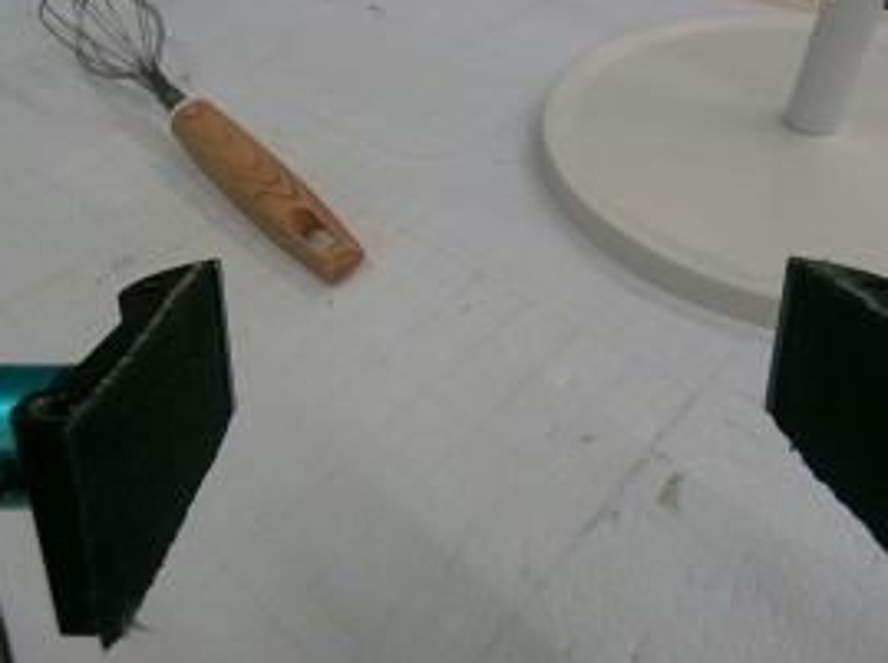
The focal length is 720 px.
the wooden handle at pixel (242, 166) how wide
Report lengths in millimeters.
23 millimeters

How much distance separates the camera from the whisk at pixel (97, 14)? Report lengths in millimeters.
445 millimeters

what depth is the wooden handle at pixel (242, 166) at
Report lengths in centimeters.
27.0 centimeters

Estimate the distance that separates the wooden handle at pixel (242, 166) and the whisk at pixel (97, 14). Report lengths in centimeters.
25.3 centimeters

